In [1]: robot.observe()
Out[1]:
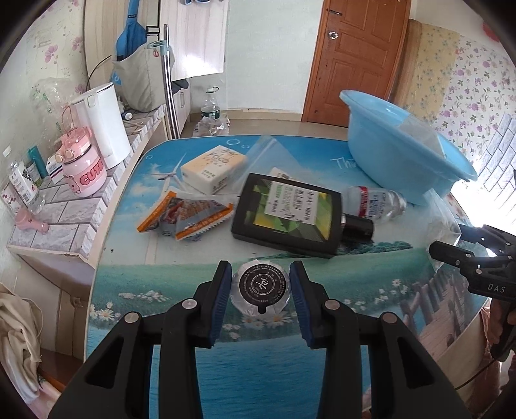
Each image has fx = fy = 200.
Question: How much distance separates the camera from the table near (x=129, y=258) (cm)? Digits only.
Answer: 15

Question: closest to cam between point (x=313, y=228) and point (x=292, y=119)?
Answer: point (x=313, y=228)

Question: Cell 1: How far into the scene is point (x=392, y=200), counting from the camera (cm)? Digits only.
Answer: 17

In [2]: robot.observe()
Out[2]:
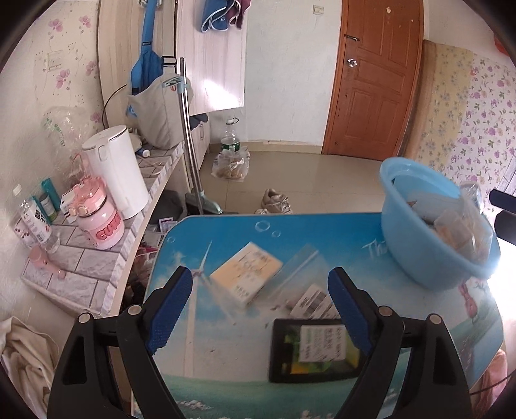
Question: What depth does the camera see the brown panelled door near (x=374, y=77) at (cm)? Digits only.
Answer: 115

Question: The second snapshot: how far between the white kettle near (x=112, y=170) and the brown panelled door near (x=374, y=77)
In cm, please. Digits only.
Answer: 186

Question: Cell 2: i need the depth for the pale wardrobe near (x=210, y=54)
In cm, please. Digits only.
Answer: 64

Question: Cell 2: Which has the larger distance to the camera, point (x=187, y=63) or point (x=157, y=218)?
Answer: point (x=157, y=218)

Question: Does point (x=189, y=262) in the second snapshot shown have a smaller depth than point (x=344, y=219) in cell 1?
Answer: no

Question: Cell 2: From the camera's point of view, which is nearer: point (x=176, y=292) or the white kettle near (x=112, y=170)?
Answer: point (x=176, y=292)

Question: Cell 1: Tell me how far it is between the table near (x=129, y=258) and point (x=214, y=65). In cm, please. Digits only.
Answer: 104

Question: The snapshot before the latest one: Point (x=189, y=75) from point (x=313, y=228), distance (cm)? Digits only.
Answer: 100

